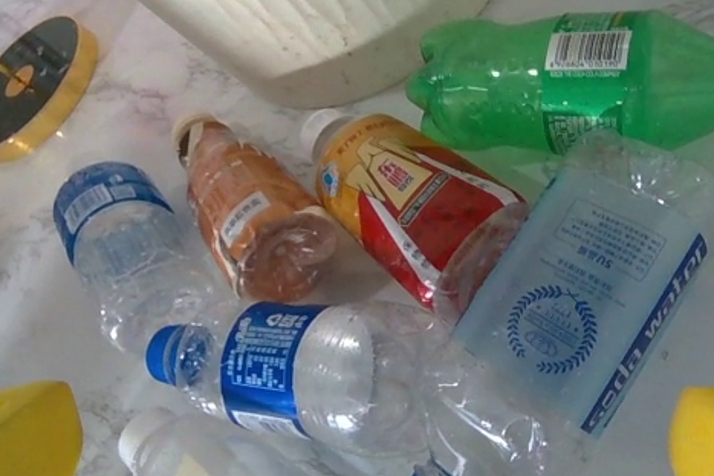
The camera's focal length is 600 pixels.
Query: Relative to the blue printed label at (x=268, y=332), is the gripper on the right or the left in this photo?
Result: right
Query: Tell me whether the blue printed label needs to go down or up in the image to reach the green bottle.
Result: up
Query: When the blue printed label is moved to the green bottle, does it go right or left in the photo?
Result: right
